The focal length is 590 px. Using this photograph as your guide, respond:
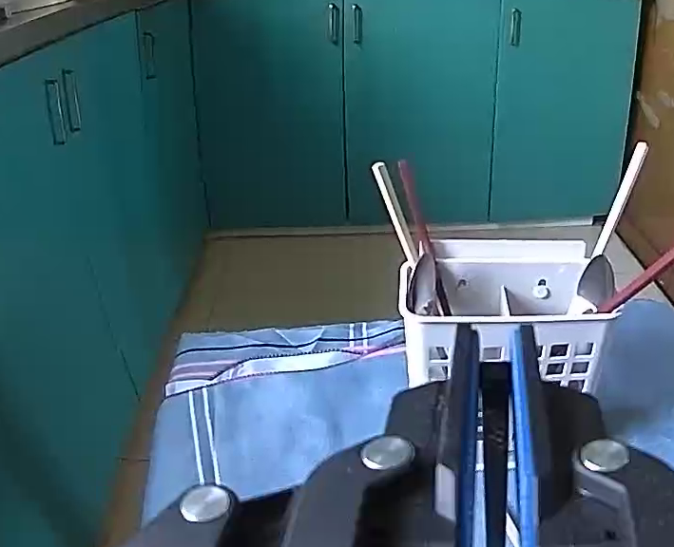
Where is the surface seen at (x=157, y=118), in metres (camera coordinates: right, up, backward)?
(-0.421, 0.331, -1.256)

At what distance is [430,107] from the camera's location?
1.533m

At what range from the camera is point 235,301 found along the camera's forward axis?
1.477 meters

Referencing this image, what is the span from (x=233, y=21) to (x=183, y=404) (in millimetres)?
1193

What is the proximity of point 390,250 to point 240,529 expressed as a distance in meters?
1.589

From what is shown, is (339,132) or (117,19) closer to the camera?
(117,19)

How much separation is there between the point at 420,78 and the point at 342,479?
5.014 feet

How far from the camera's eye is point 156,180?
4.194 feet

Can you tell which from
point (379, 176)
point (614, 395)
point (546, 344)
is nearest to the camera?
point (546, 344)

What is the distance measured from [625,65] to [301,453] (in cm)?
147.3

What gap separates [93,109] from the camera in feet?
3.070

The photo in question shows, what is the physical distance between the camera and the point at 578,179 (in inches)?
64.43

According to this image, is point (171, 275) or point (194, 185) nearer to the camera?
point (171, 275)

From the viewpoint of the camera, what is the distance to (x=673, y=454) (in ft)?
1.341

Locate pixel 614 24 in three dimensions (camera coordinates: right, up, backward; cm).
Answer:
(74.5, 68.8, -137.2)

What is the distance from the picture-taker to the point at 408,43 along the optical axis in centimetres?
144.1

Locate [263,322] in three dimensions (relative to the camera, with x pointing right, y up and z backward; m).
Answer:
(-0.179, -0.119, -1.411)

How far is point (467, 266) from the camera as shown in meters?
0.410

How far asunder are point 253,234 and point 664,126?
1223 mm

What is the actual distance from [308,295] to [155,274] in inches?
15.83

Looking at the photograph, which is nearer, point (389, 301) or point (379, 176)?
point (379, 176)

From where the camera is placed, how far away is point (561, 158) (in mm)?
1598

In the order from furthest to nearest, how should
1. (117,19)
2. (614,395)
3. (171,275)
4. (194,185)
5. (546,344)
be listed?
(194,185)
(171,275)
(117,19)
(614,395)
(546,344)
